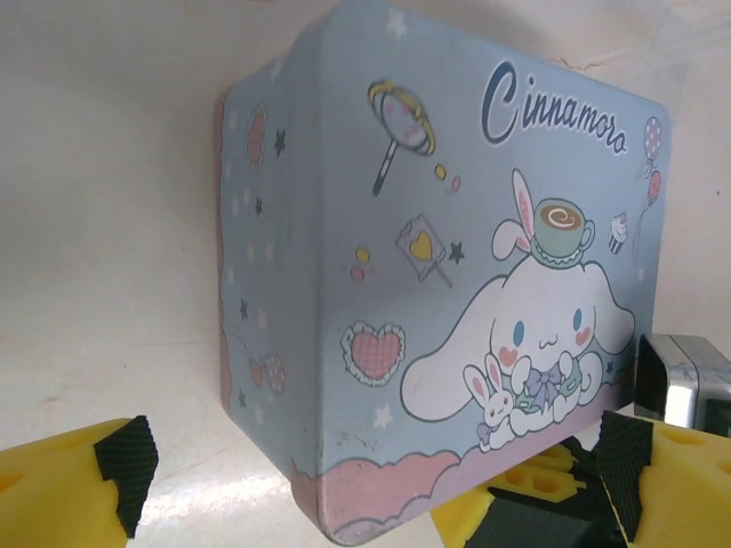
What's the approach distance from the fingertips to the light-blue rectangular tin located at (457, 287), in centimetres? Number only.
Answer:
3.8
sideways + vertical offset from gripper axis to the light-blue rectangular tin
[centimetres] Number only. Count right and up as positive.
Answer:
2.2, 1.5
